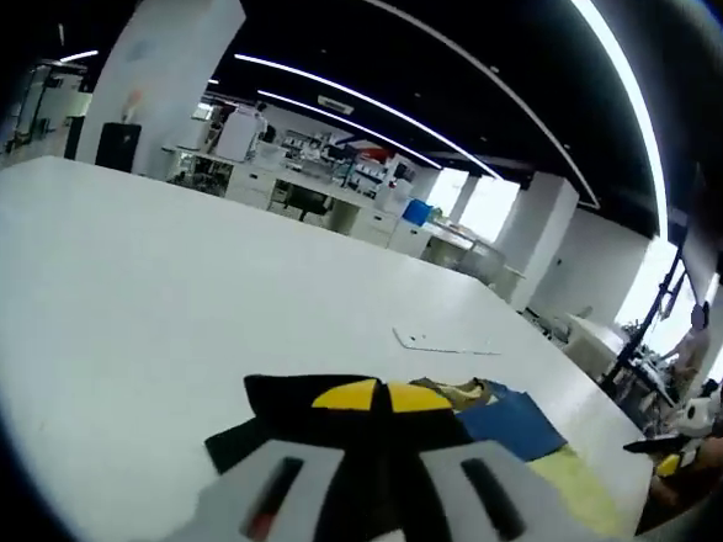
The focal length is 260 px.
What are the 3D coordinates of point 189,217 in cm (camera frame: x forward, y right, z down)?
(54.4, -43.8, -13.6)

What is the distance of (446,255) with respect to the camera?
308.9 centimetres

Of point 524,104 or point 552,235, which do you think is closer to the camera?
point 524,104

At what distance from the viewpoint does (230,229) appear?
1.911 ft

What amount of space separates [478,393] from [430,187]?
20.126 ft

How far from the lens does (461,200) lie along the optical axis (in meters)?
5.74

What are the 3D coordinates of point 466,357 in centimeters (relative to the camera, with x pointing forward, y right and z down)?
(45.5, 20.1, 16.8)

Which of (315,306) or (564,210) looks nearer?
(315,306)

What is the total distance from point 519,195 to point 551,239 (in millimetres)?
1654

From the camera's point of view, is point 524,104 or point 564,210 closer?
point 524,104

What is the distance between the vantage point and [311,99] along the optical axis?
463.1cm

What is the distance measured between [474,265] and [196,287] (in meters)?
2.70

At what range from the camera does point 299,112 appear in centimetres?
517.1

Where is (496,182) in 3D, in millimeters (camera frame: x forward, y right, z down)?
(5323, 3180, -2112)

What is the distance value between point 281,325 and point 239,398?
0.14 meters

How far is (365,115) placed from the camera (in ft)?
16.62

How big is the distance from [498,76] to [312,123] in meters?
4.50

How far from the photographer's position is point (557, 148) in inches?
104.07

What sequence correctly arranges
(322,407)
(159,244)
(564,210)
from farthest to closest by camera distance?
(564,210) > (159,244) > (322,407)

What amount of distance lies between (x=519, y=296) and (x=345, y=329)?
4.27 metres

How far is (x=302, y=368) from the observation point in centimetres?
29.3

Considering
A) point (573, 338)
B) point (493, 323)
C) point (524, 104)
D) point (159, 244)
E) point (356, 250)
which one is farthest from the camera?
point (524, 104)

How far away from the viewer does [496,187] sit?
529.4 cm
